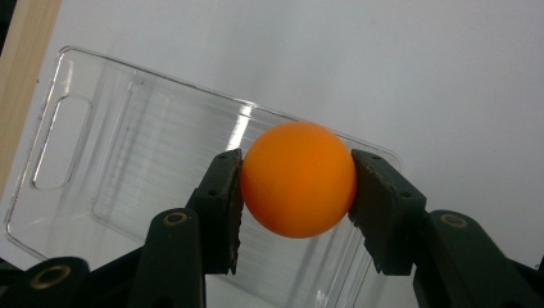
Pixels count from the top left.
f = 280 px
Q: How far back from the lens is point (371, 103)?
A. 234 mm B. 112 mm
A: A.
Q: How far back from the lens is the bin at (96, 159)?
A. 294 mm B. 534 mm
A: A.
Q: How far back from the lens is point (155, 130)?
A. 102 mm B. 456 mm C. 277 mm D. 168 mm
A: C.
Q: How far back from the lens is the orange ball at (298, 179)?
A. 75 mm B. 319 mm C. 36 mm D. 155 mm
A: A.
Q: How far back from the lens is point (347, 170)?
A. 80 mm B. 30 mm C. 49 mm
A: A.
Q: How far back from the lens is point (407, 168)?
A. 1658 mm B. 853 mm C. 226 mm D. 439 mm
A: C.
